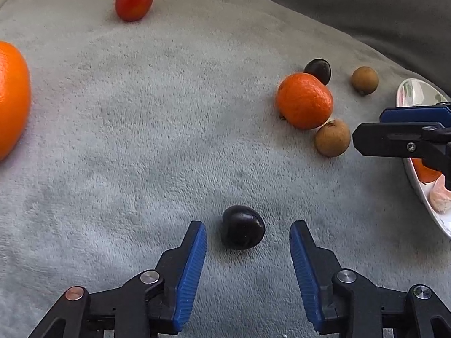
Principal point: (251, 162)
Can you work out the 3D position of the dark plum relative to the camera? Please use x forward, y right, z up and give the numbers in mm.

(130, -3, -35)

